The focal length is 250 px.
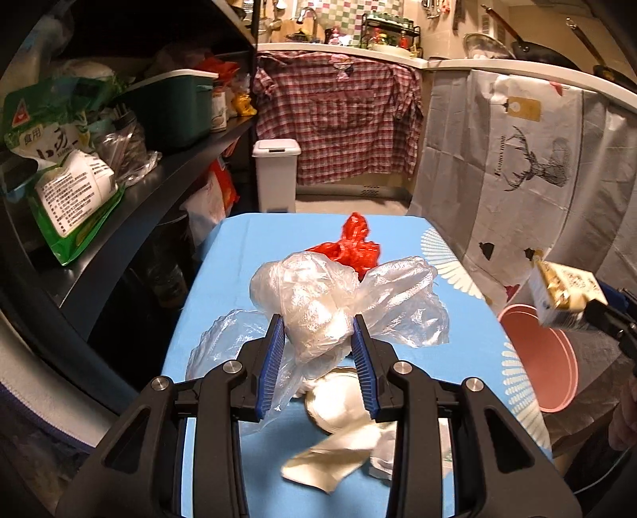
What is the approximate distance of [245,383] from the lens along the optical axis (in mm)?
73

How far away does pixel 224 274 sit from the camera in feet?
1.179

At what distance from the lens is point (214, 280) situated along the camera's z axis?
1.136 ft

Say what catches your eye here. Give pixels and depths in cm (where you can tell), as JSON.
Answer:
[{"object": "blue table", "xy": [222, 279], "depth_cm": 34.9}, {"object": "crumpled clear plastic bag", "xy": [319, 303]}, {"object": "pink basin", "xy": [538, 359]}, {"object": "round metal lid", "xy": [339, 399], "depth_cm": 22.4}, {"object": "black shelf", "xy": [131, 199], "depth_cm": 22.2}, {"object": "red plastic bag", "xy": [350, 247], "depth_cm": 33.2}]

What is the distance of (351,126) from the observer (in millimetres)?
1044

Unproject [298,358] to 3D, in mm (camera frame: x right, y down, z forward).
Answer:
(-10, 49, 115)

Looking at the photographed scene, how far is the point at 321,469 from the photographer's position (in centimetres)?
15.2

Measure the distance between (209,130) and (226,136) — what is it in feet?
0.162

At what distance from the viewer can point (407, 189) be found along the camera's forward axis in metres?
1.296

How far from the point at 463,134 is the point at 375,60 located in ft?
1.860

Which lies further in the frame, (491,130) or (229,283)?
(491,130)

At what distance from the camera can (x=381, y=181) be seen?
1.302 metres

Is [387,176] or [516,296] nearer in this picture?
[516,296]

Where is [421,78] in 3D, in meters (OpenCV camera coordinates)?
(0.511, -0.900, 0.896)

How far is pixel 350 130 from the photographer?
1058 millimetres

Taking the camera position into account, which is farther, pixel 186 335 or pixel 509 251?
pixel 509 251

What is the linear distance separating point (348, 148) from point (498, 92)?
0.774 metres

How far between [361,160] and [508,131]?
785 millimetres
